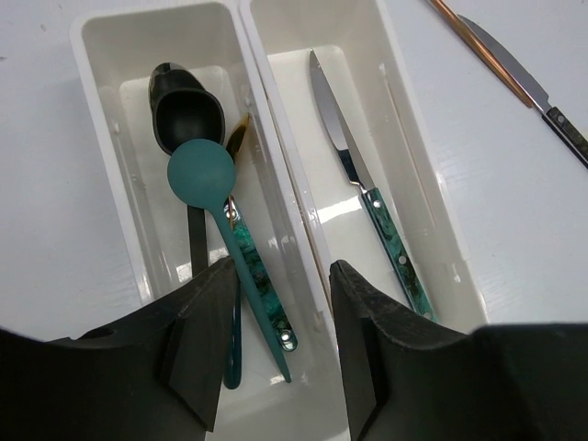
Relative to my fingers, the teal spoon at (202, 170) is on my left.
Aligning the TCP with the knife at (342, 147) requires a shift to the right.
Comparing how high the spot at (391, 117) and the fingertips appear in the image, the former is higher.
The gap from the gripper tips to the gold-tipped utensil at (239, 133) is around 0.122 meters.
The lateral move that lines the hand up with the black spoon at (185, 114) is 0.067 meters to the left.
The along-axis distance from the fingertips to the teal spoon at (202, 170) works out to 0.083 meters.
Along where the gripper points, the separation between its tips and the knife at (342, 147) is 0.139 meters.
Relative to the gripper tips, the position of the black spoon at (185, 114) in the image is higher.
